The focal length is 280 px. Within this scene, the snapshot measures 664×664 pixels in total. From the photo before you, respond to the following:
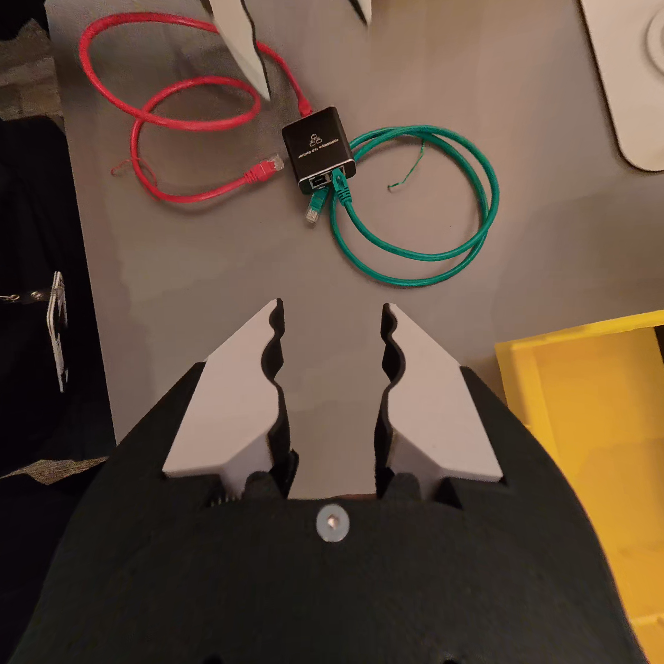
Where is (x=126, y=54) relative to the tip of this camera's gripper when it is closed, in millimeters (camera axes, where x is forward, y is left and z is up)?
(149, 223, 285)

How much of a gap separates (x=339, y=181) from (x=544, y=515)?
0.830ft

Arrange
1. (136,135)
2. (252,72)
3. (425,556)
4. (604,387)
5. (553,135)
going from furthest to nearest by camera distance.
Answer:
(136,135)
(553,135)
(604,387)
(252,72)
(425,556)

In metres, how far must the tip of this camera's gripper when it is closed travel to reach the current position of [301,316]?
0.121

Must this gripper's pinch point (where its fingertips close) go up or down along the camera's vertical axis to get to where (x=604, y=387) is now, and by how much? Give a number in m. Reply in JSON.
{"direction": "down", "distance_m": 0.064}

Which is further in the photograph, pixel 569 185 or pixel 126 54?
pixel 126 54

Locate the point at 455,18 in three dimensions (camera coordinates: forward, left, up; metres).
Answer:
(0.281, -0.125, 0.317)

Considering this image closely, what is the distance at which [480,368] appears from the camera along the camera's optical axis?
0.256 metres

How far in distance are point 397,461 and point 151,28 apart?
0.478 meters

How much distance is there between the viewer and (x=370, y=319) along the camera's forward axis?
26.6 centimetres

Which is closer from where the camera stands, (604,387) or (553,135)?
(604,387)

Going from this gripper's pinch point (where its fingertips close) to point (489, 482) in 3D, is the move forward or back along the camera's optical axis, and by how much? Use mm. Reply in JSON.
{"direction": "back", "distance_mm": 92}

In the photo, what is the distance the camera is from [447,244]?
10.47 inches

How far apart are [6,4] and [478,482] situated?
0.552 metres

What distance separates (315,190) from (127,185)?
201 mm

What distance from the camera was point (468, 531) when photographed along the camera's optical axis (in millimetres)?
49

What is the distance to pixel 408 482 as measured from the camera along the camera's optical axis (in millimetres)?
59

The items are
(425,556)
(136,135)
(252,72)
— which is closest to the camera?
(425,556)

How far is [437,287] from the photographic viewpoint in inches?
10.38

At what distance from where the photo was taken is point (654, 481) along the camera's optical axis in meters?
0.237

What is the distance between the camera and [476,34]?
0.279 metres

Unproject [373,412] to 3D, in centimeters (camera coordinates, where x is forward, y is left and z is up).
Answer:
(25.9, -3.8, -7.5)

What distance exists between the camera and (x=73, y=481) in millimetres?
364

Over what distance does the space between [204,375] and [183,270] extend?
235 mm

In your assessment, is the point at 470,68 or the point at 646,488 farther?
the point at 470,68

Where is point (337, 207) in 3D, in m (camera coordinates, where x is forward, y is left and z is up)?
(0.275, -0.006, 0.123)

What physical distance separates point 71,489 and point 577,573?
19.33 inches
